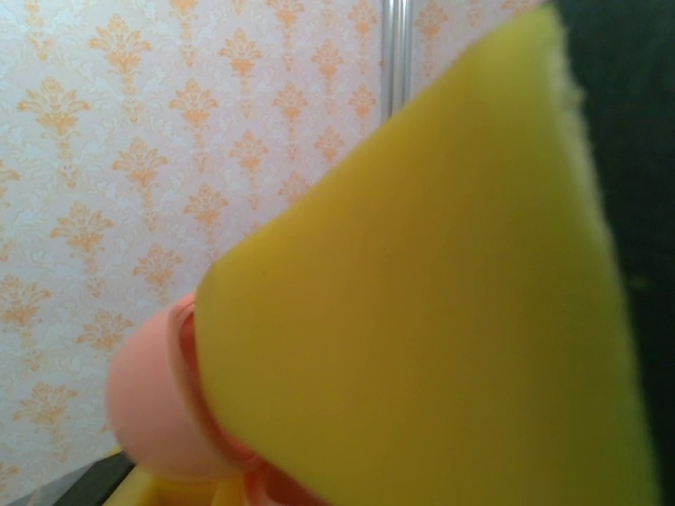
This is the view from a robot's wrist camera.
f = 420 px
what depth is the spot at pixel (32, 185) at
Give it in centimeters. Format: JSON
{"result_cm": 40.4}

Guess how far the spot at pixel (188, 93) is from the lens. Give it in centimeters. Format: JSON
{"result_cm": 48.5}

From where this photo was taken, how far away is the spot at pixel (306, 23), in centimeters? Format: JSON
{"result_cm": 56.8}

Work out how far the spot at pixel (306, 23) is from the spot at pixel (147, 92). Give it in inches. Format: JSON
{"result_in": 9.7}

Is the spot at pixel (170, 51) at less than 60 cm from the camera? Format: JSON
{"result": true}

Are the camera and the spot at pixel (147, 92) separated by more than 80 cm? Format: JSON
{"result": false}

